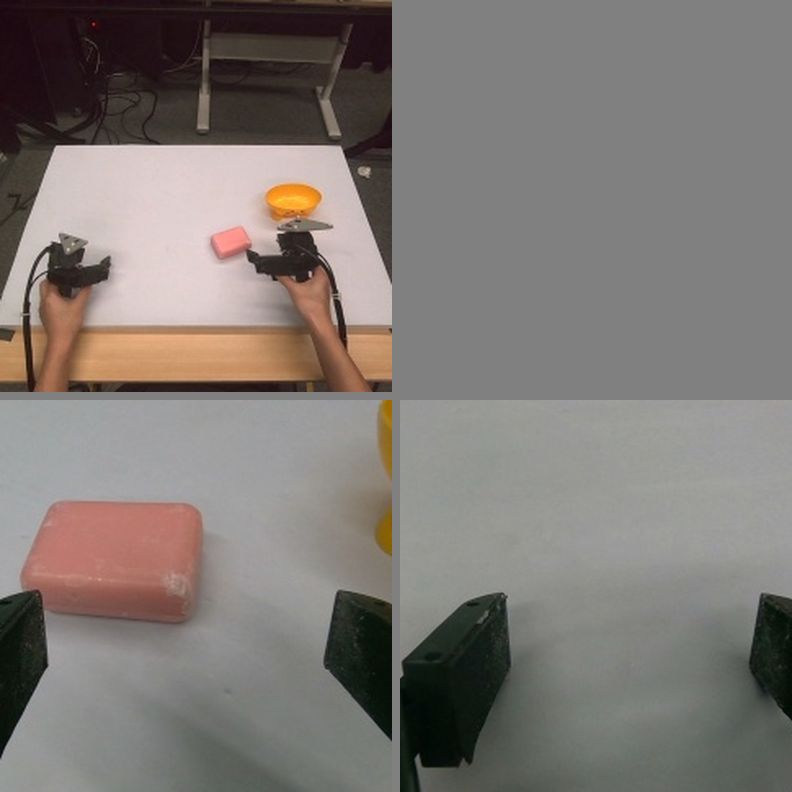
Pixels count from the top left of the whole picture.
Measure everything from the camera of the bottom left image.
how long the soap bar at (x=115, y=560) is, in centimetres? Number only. 8
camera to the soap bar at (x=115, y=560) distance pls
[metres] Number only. 0.15
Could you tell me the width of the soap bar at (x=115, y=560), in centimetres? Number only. 5
